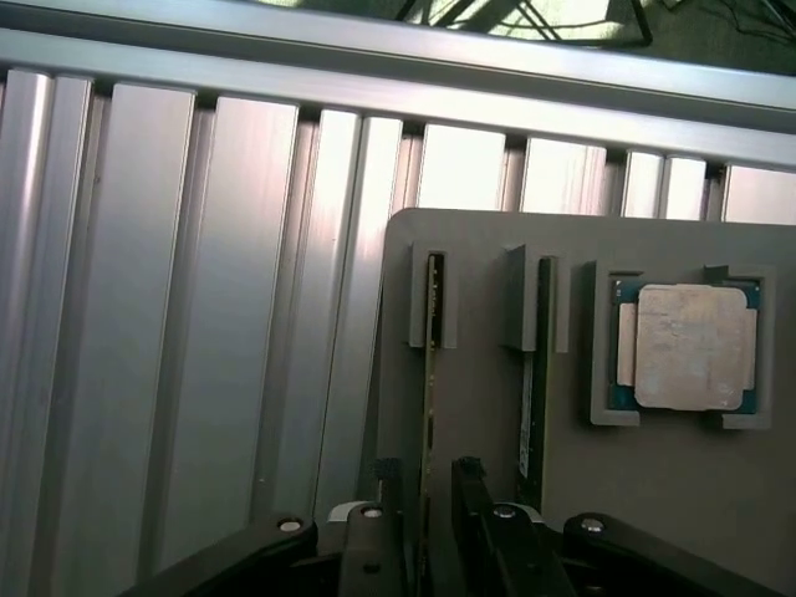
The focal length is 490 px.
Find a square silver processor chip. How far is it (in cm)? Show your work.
Position in the image: (694, 335)
Endpoints: (692, 410), (697, 284)
Apparent size = sqrt((697 - 692)^2 + (410 - 284)^2) = 126 px
True size ≈ 4.4 cm
Distance = focal length * true size / apparent size = 490 * 4.4 / 126 = 17.1 cm
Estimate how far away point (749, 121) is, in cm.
19.4
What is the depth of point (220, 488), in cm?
18.4
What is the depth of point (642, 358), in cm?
16.9
